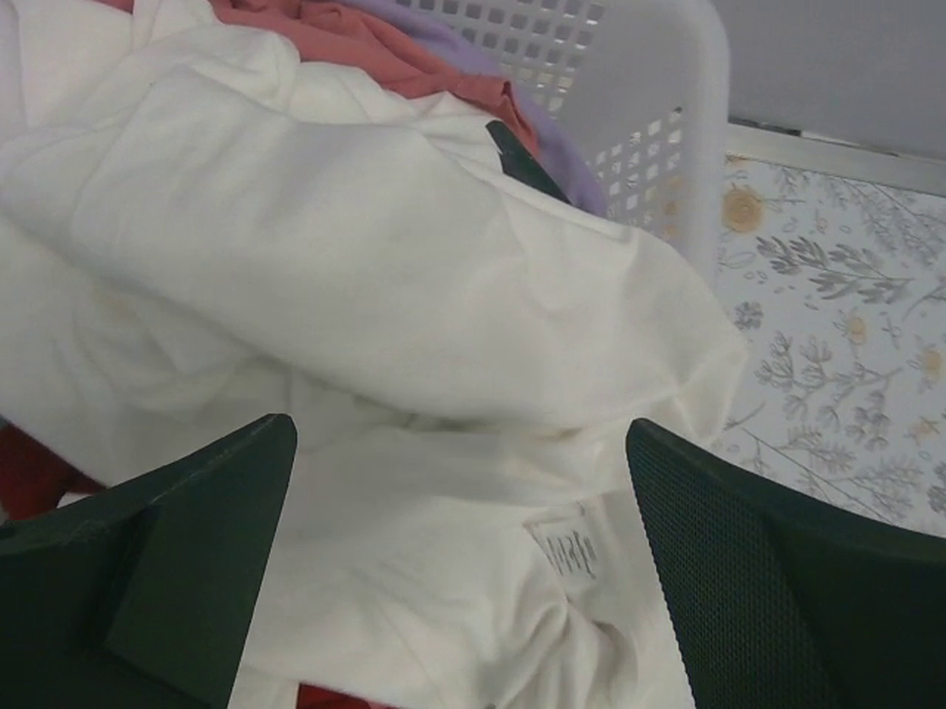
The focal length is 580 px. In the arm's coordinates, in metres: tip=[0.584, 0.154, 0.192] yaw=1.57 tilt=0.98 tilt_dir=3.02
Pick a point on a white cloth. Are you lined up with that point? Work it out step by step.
White cloth: at (247, 235)
Spot straight below the gripper: (436, 426)
Gap right in the image: about -0.054 m
Gap up in the image: about 0.050 m
Image right, in the arm's axes = (cos(yaw), sin(yaw)) = (cos(1.57), sin(1.57)) = (0.001, 1.000)
Image up, in the arm's axes = (-sin(yaw), cos(yaw)) = (-1.000, 0.001)
Move = gap right * image right + gap up * image up = -0.054 * (0.001, 1.000) + 0.050 * (-1.000, 0.001) = (-0.050, -0.054) m
Goal = tip + move = (0.584, 0.154) + (-0.050, -0.054) = (0.534, 0.100) m
Length of the move = sqrt((-0.050)^2 + (-0.054)^2) = 0.074 m
Lined up (within 0.02 m)? 0.074 >= 0.02, so no
